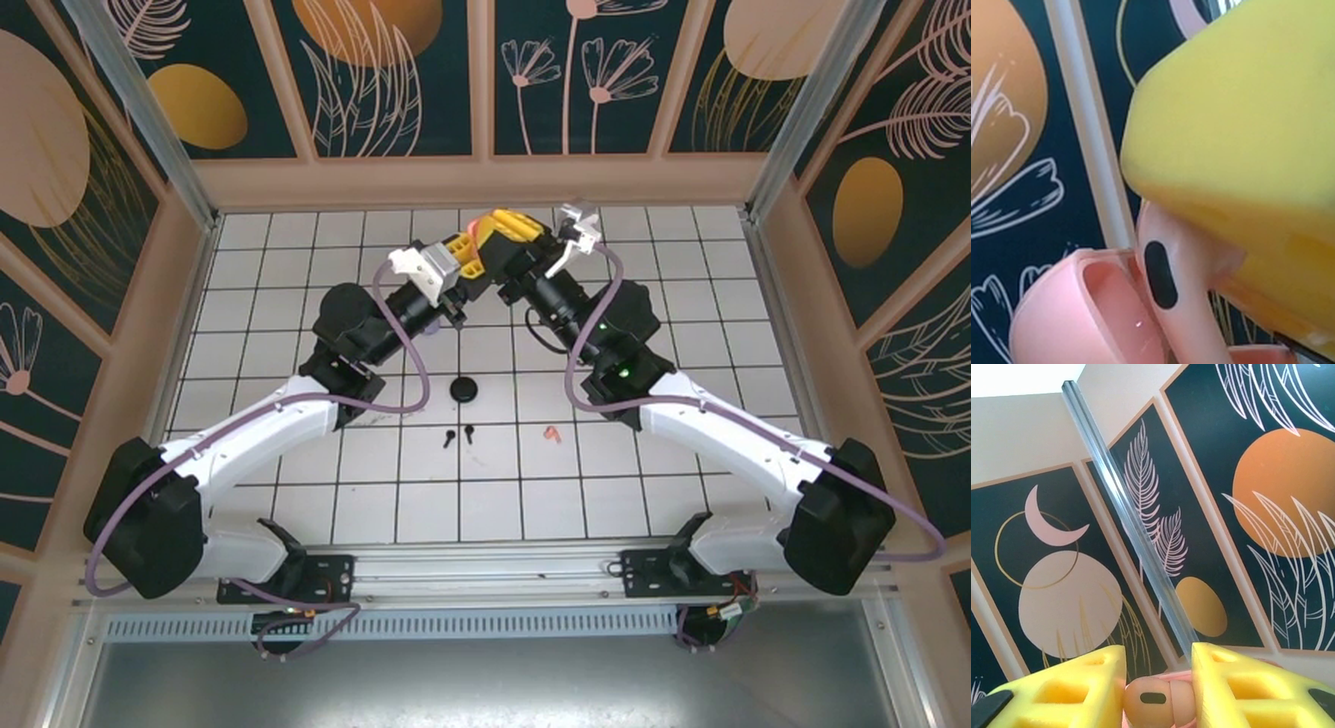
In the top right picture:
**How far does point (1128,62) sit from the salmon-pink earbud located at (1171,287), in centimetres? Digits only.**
65.5

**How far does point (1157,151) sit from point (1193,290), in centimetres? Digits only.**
1.7

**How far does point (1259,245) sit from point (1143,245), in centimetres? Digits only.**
1.6

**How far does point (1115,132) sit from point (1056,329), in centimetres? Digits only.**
61.4

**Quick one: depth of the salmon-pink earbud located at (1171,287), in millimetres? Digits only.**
70

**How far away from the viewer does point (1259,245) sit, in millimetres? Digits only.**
61

